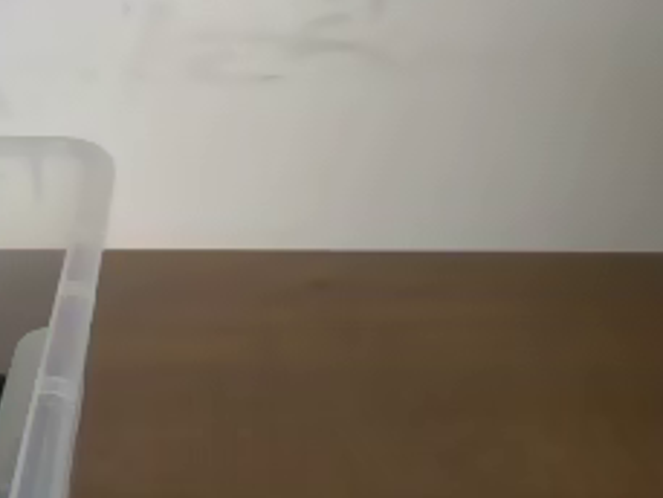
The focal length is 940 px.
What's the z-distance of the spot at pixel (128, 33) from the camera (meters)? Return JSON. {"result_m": 0.578}
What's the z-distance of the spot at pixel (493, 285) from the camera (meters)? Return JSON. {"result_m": 0.629}
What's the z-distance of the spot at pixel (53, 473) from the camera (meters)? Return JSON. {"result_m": 0.182}
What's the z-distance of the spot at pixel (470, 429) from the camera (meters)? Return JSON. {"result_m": 0.466}
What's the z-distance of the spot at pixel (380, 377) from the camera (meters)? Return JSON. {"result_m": 0.505}
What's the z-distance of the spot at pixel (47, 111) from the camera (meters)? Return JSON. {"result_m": 0.586}
